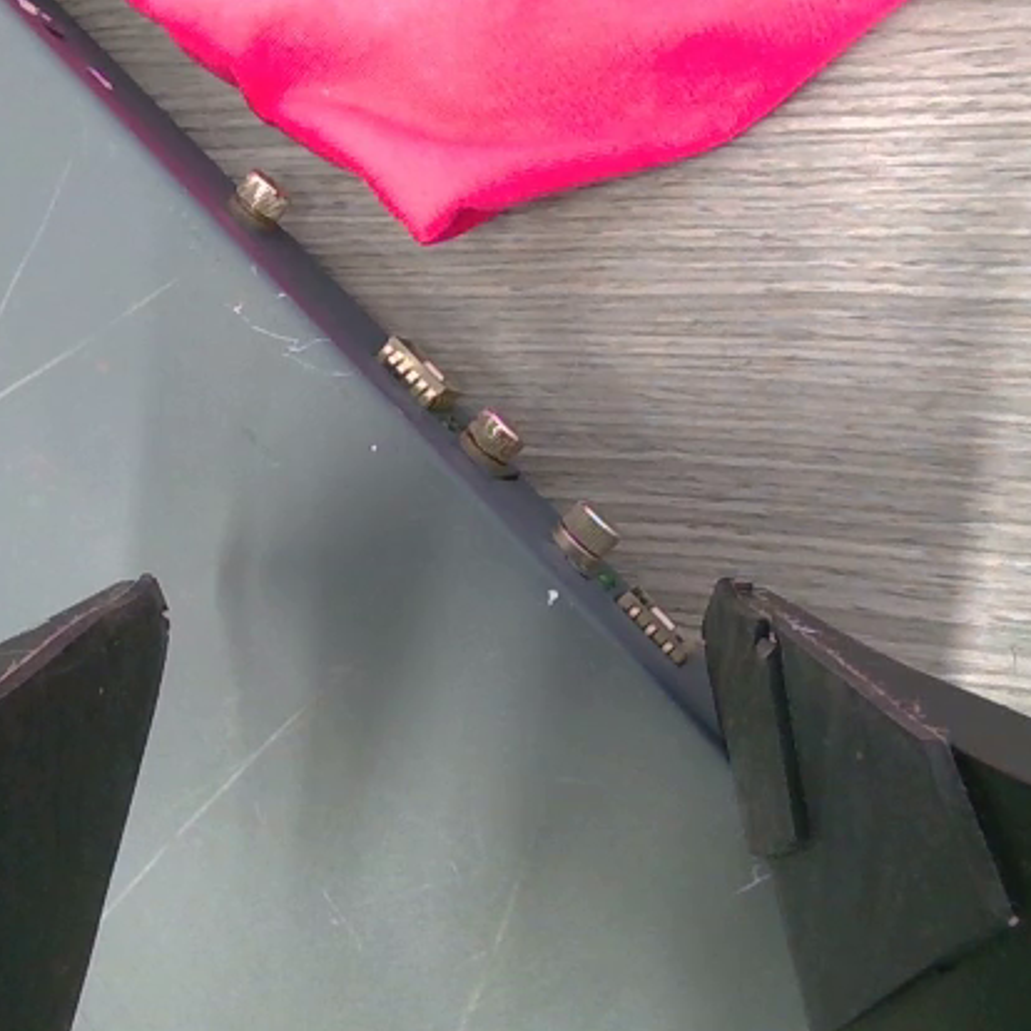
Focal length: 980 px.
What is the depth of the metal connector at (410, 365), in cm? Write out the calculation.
Real span ≈ 1.7 cm
Edge pixels: (387, 339), (446, 406)
Apparent span = sqrt((446 - 387)^2 + (406 - 339)^2) = 89 px
Distance = focal length * real span / apparent span = 980 * 1.7 / 89 = 18.7 cm
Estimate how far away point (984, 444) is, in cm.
16.4
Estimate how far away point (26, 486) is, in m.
0.180
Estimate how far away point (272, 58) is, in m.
0.189
